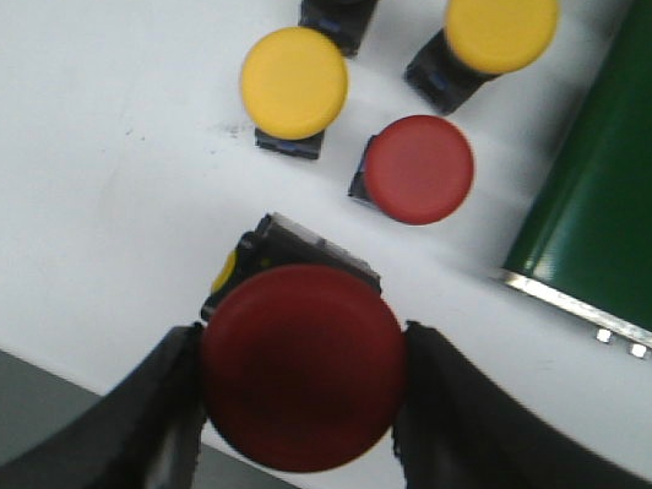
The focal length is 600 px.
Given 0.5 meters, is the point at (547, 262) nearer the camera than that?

yes

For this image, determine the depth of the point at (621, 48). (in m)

0.220 meters

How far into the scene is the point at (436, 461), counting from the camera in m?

0.099 meters

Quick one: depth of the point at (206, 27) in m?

0.281 meters

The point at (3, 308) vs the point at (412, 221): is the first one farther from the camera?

yes

